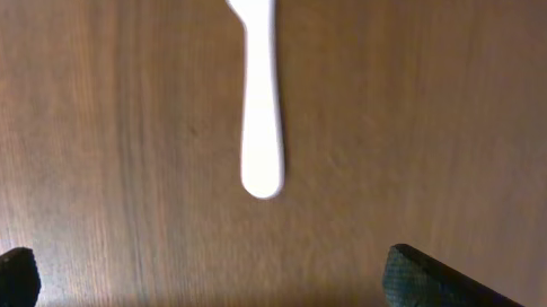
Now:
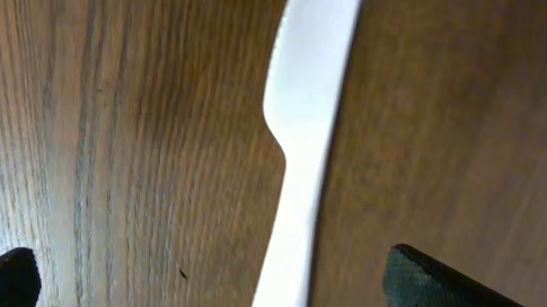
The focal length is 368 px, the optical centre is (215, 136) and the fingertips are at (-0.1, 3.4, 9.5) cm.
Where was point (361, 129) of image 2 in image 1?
[292, 5]
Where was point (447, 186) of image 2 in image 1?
[359, 43]
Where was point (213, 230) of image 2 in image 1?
[210, 91]
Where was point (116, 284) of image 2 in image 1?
[148, 147]
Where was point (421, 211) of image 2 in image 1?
[345, 63]
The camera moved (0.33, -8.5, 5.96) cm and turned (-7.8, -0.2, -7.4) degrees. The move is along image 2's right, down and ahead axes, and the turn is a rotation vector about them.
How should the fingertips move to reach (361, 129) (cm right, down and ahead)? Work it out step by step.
In image 1: (292, 5)
Lens distortion: small
Corrected for the turn = (292, 5) rotated by (7.8, 0.2, 7.4) degrees = (318, -43)
Parallax in y = -43 - 129 = -172 px
Pixels from centre = -43 - 136 = -179 px
Depth = (focal length * move down - pixels from centre * move ahead) / parallax = (368 * (-8.5) - (-179) * 5.96) / (-172) = (-3128 - (-1066.84)) / (-172) = -2061.16 / (-172) = 12.0 cm
Right of the camera = (x - centre x) * depth / focal length = (361 - 215) * 12.0 / 368 = 4.8 cm
Down from the camera = (y - centre y) * depth / focal length = (129 - 136) * 12.0 / 368 = -0.2 cm
Offset = (right, down, depth) - fingertips = (4.8, -0.2, 12.0) - (-0.1, 3.4, 9.5) = (4.9, -3.6, 2.5) cm
If I closed now, would that point be between the fingertips? no
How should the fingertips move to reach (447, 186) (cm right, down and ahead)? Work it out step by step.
In image 1: (359, 43)
Lens distortion: small
Corrected for the turn = (359, 43) rotated by (7.8, 0.2, 7.4) degrees = (381, 8)
Parallax in y = 8 - 186 = -178 px
Pixels from centre = 8 - 136 = -128 px
Depth = (focal length * move down - pixels from centre * move ahead) / parallax = (368 * (-8.5) - (-128) * 5.96) / (-178) = (-3128 - (-762.88)) / (-178) = -2365.12 / (-178) = 13.3 cm
Right of the camera = (x - centre x) * depth / focal length = (447 - 215) * 13.3 / 368 = 8.4 cm
Down from the camera = (y - centre y) * depth / focal length = (186 - 136) * 13.3 / 368 = 1.8 cm
Offset = (right, down, depth) - fingertips = (8.4, 1.8, 13.3) - (-0.1, 3.4, 9.5) = (8.5, -1.6, 3.8) cm
If I closed now, would that point be between the fingertips? no
